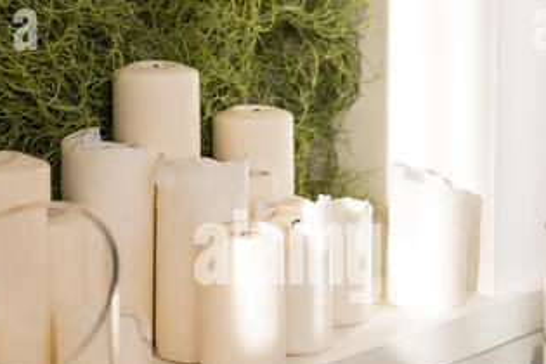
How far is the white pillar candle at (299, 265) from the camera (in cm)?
115.9
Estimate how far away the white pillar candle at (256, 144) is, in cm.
121.2
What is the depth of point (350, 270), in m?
1.237
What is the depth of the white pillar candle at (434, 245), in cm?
127.9
